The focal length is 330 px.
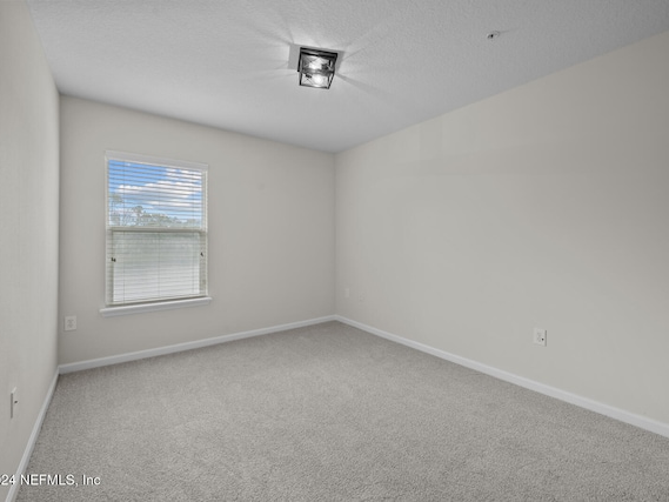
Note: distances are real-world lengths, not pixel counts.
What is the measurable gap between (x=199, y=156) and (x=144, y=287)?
147cm

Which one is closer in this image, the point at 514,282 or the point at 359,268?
the point at 514,282

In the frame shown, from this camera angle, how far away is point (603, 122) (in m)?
2.18

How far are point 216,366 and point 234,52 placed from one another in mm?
2614

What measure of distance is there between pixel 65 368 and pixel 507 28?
14.0ft

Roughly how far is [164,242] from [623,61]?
407 centimetres

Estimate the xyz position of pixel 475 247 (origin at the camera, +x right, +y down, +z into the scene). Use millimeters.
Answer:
(1307, -32, 3005)

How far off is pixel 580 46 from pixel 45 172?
142 inches

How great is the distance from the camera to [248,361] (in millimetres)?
3284

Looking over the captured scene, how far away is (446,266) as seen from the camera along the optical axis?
3280mm

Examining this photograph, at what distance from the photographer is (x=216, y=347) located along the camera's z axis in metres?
3.71

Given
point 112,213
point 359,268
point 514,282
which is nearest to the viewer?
point 514,282

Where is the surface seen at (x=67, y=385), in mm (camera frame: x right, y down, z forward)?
(-2143, 1081, 2776)

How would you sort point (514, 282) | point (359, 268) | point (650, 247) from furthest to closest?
point (359, 268) > point (514, 282) > point (650, 247)

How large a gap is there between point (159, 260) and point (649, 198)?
4.07 meters

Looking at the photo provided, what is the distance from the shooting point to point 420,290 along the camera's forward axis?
3564 millimetres

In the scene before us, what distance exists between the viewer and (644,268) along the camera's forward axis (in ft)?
6.63

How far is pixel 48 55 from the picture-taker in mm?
2354

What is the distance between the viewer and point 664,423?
6.40ft

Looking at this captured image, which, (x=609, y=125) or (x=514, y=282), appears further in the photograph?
(x=514, y=282)

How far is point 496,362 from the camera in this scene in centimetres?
286

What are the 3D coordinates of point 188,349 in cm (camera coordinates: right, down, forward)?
(-155, 106, 363)

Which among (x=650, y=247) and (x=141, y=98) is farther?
(x=141, y=98)
